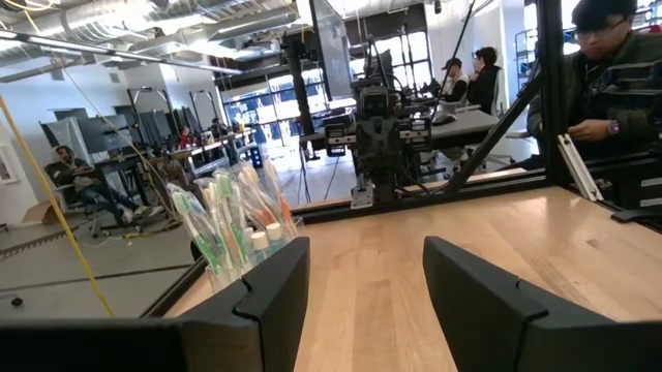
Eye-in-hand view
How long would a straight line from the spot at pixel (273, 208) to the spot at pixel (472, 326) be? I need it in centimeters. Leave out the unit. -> 49.3
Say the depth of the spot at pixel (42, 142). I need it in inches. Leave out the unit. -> 187.4
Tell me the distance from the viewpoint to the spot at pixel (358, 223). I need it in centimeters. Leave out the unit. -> 72.3
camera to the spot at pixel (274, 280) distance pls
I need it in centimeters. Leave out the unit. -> 7.4
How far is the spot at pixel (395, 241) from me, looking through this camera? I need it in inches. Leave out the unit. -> 23.7
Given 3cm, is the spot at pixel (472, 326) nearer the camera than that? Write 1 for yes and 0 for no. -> 0
